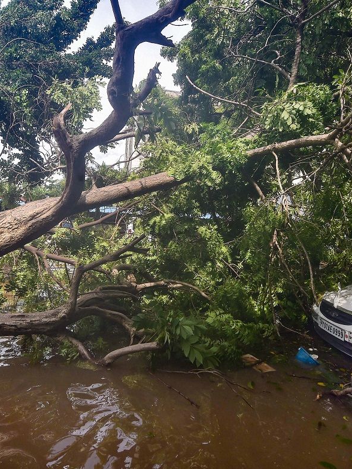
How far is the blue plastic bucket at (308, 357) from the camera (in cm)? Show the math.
Edge pixels: (297, 350), (319, 364)
Physical size ≈ 35.0 cm
Size in the image = √((319 − 297)² + (364 − 350)²) = 26 px
Focal length ≈ 310 px
Depth = focal length × physical size / size in the image = 310 × 35.0 / 26 = 417.3 cm
